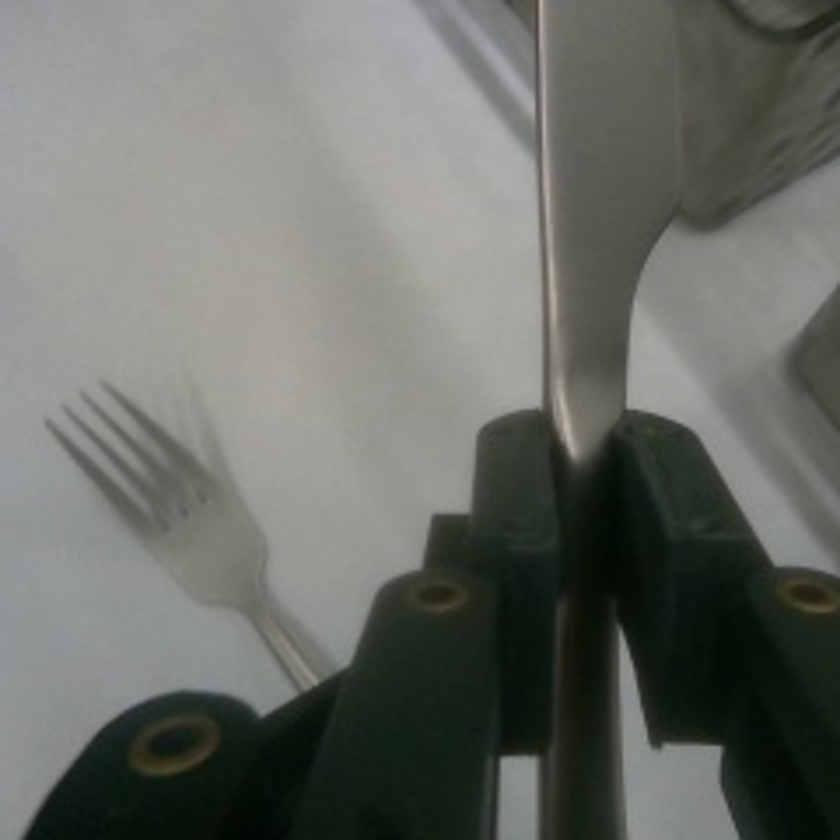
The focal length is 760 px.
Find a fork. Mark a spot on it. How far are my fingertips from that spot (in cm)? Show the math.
Where the fingertips would meet: pixel (573, 464), depth ≈ 11.2 cm
Fork: pixel (187, 516), depth ≈ 20.0 cm
Ahead = object depth - fingertip depth = 20.0 - 11.2 = 8.8 cm
Right of the fingertips ≈ -9.5 cm
Down from the fingertips ≈ 1.9 cm
Distance = sqrt(ahead^2 + right^2 + down^2) = sqrt(8.8^2 + (-9.5)^2 + 1.9^2) = 13.1 cm
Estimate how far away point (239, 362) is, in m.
0.216
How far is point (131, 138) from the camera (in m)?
0.238
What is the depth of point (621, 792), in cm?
9.7
